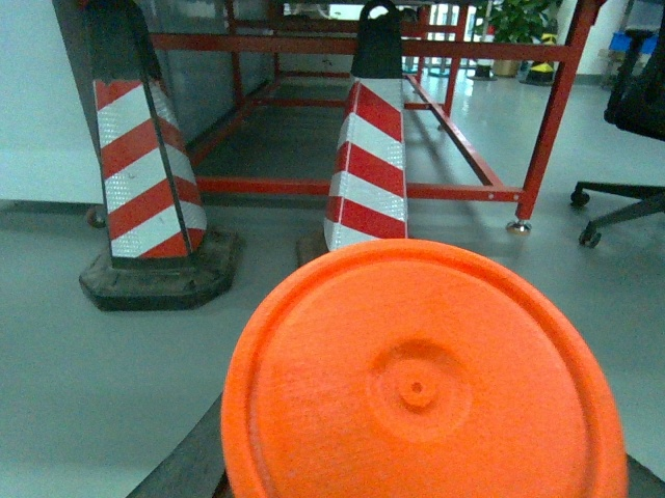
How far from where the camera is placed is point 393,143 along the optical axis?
0.96m

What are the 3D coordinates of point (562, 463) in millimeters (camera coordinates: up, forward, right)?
(-31, 63, 34)

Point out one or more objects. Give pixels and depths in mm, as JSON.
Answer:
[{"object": "capacitor", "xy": [425, 385], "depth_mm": 70}]

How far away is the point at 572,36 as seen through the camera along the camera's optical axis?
1081 mm

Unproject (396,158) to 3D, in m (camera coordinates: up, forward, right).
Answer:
(0.234, 0.972, 0.133)

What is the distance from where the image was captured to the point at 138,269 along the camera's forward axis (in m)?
1.02

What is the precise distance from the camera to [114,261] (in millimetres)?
1007

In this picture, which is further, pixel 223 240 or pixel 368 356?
pixel 223 240

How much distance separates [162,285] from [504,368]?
1024 mm

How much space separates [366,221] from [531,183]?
633mm

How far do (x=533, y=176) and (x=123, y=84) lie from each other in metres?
1.15

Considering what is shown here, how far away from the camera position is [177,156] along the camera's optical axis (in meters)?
0.97

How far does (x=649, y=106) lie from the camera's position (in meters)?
1.16

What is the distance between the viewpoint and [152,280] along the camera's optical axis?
1002 mm

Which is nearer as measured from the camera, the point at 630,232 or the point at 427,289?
the point at 427,289

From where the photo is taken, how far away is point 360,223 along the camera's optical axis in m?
1.02

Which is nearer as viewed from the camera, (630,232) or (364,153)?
(364,153)
